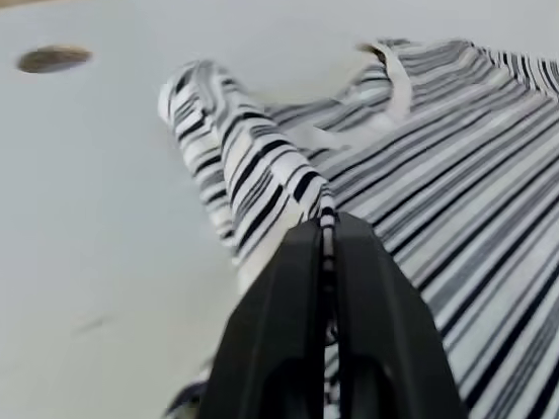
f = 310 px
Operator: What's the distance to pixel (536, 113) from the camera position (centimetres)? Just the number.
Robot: 23.6
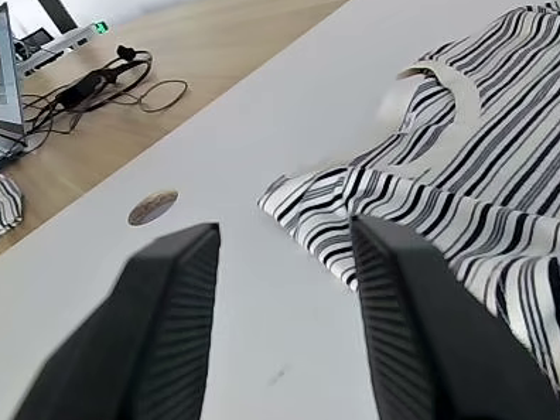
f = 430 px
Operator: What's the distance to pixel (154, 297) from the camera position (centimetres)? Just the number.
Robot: 6.6
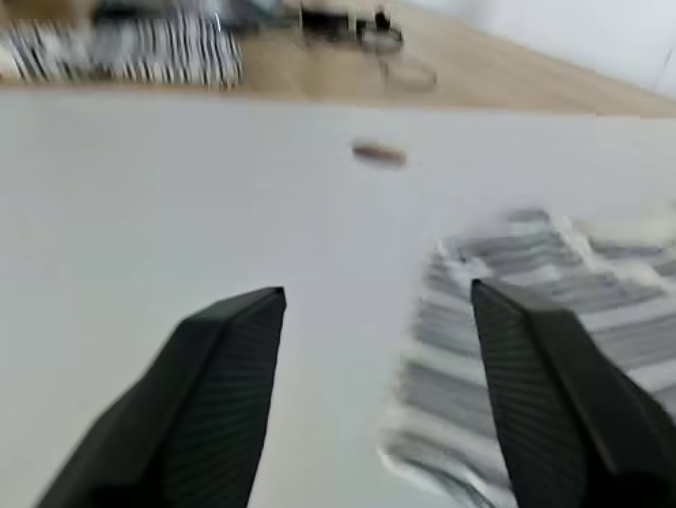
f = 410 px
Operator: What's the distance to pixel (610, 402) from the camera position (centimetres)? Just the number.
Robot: 5.6
